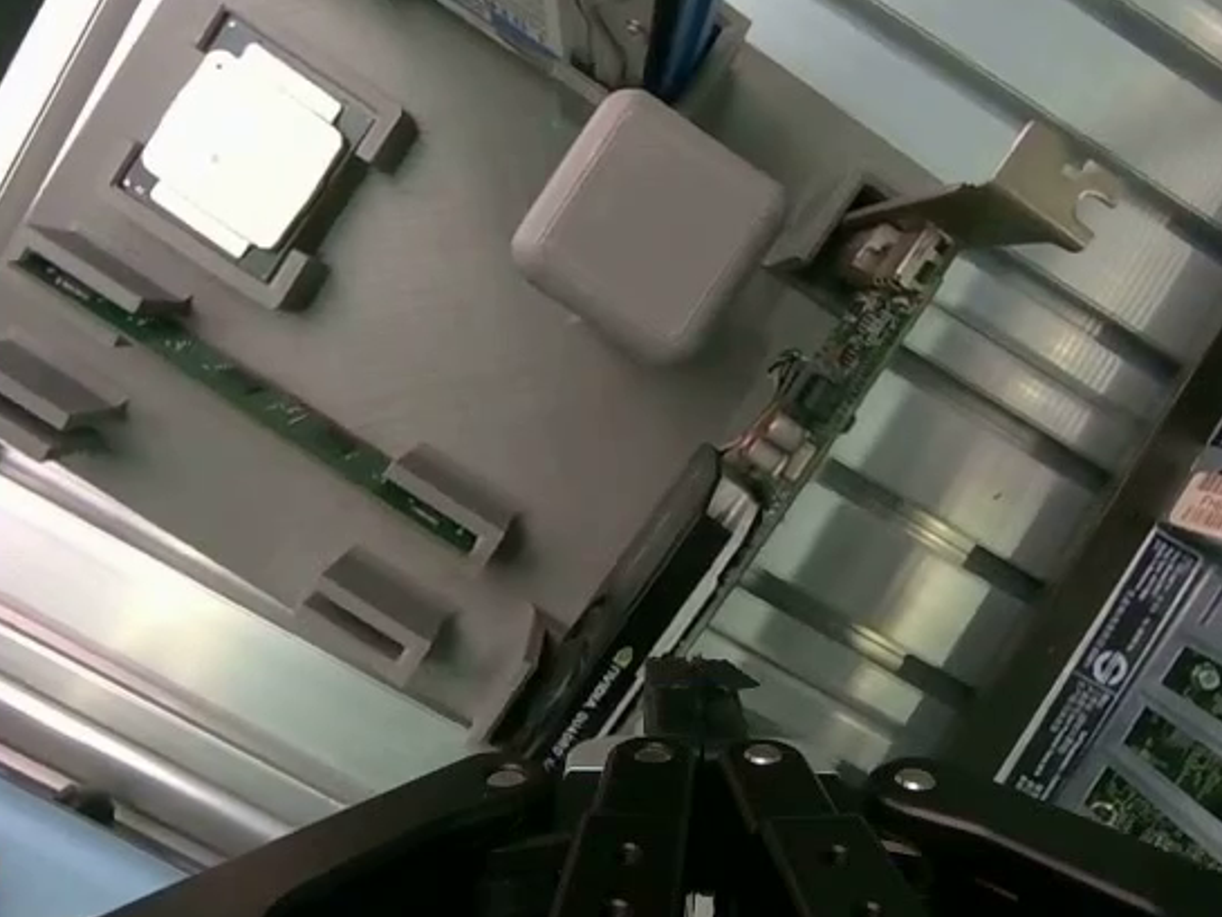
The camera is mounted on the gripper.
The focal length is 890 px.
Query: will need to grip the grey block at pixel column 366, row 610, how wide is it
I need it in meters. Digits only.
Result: 0.03
